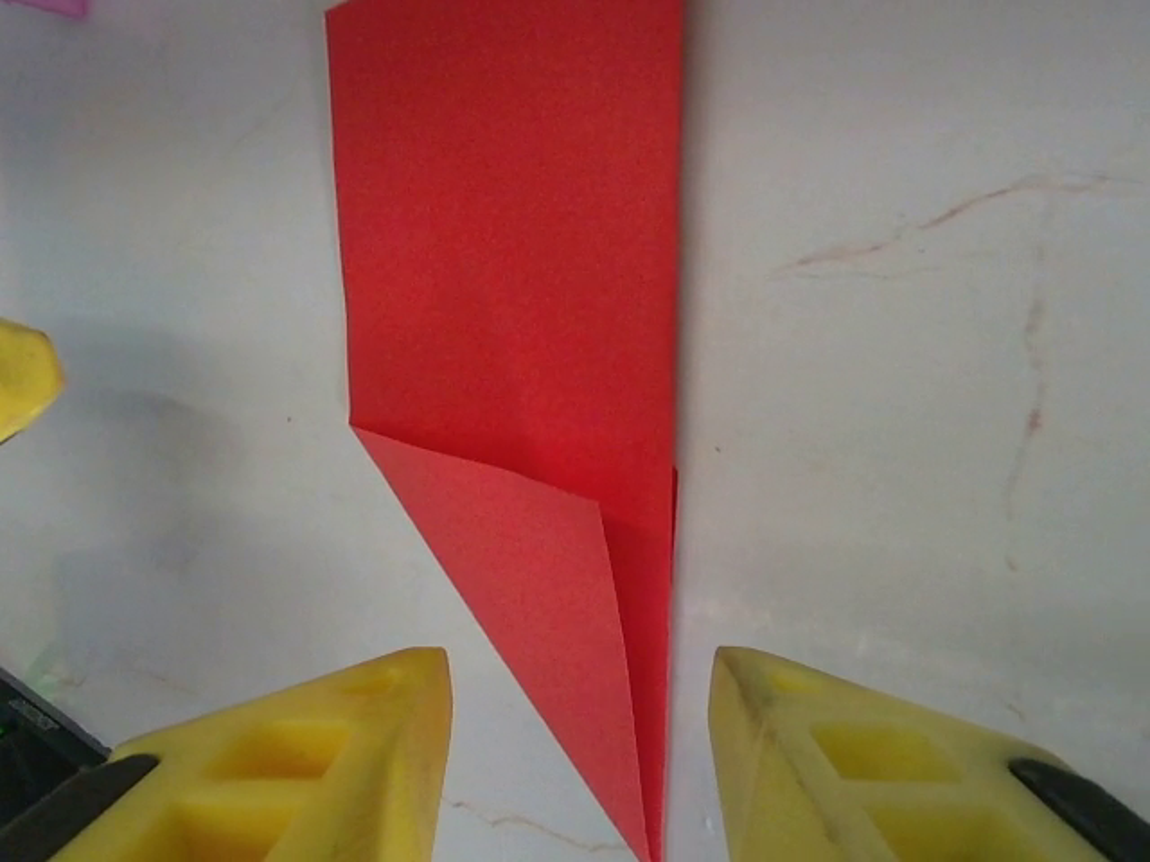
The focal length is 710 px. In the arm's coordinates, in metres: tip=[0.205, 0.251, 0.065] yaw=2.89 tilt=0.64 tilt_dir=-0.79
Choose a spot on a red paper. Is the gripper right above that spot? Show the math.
Red paper: at (505, 130)
Where the gripper would land: (728, 566)
Gap right in the image ≈ -0.052 m
Gap up in the image ≈ 0.088 m
Image right, in the arm's axes = (cos(yaw), sin(yaw)) = (cos(2.89), sin(2.89)) = (-0.969, 0.249)
Image up, in the arm's axes = (-sin(yaw), cos(yaw)) = (-0.249, -0.969)
Move = gap right × image right + gap up × image up = -0.052 × (-0.969, 0.249) + 0.088 × (-0.249, -0.969) = (0.028, -0.098) m
New position = tip + move = (0.205, 0.251) + (0.028, -0.098) = (0.233, 0.153) m
Distance to move = √(0.028² + (-0.098)²) = 0.102 m
Lined up (within 0.02 m)? 0.102 ≥ 0.02, so no
